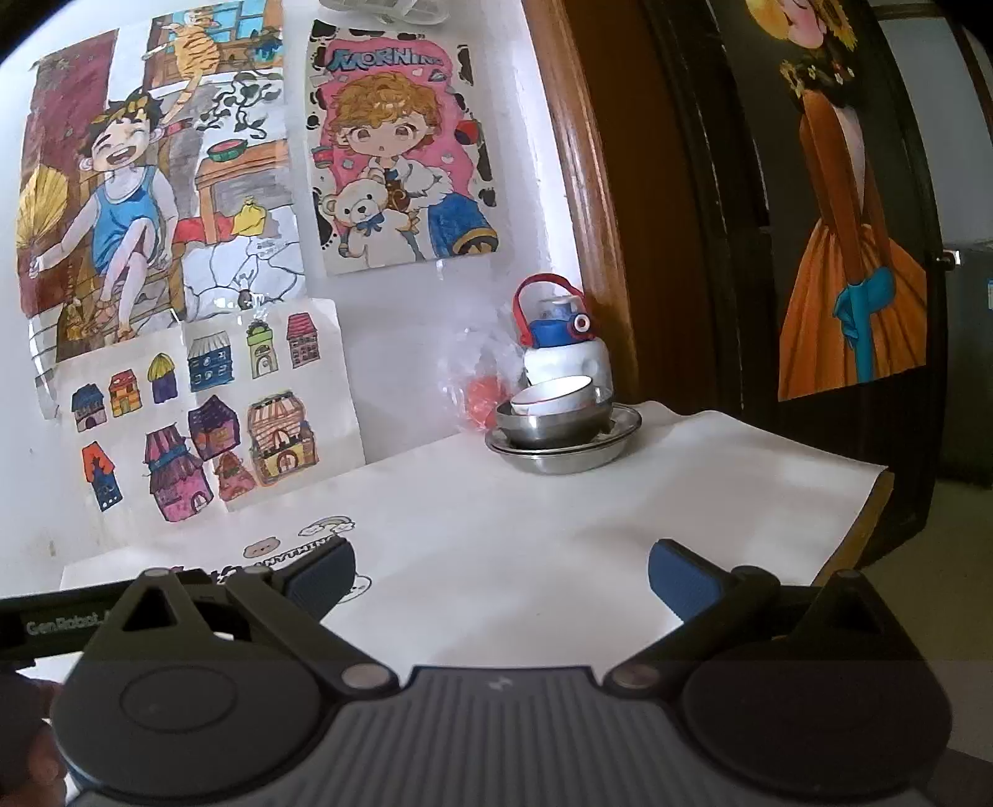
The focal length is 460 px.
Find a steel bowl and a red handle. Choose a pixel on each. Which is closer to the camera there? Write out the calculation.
Steel bowl: pixel (566, 429), depth ≈ 44.0 cm
Red handle: pixel (543, 275), depth ≈ 60.0 cm
Comparison: 44.0 < 60.0
Closer to the camera: steel bowl
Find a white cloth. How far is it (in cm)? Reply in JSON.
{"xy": [488, 562], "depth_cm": 32.3}
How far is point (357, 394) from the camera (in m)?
0.557
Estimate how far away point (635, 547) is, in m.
0.302
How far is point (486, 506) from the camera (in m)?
0.409
